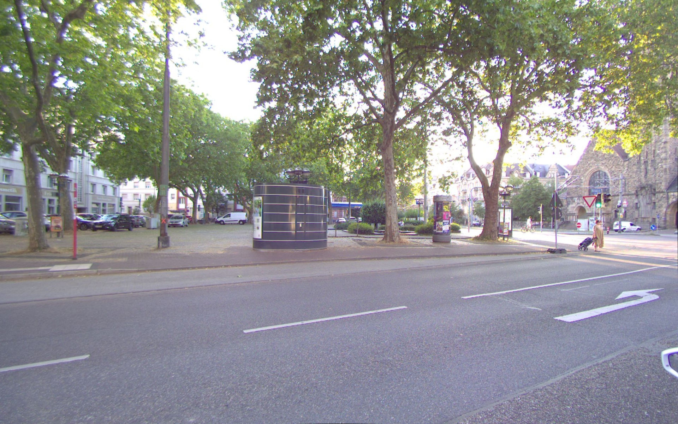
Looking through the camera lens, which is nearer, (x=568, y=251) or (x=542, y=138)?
(x=568, y=251)

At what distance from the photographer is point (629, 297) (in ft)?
21.8

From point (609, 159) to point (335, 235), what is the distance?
7358 cm

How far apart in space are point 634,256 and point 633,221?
65361 millimetres

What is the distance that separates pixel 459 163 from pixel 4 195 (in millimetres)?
55745

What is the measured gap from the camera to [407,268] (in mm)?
11175

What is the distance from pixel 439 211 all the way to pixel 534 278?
41.3 feet

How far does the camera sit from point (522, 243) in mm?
19339

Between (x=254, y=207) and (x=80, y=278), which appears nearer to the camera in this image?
(x=80, y=278)

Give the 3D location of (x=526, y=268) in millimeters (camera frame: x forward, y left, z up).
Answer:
(10980, -5832, -1638)

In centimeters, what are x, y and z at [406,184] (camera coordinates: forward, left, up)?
(5970, -1118, 499)

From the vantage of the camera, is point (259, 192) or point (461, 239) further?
point (461, 239)

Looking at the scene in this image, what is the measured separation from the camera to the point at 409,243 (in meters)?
18.3

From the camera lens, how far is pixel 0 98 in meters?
11.1

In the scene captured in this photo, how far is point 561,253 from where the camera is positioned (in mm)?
16012

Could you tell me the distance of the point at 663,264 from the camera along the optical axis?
36.8 ft

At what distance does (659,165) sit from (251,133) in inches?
2888

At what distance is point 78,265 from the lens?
9967 mm

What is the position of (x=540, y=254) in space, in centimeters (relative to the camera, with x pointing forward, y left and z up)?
(1526, -871, -171)

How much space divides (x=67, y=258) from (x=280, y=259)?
6.65m

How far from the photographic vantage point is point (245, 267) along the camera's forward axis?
11046 millimetres

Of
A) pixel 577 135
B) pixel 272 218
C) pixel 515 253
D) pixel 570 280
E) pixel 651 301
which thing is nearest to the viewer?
pixel 651 301

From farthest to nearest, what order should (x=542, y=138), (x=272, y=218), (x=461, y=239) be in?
(x=542, y=138) > (x=461, y=239) > (x=272, y=218)
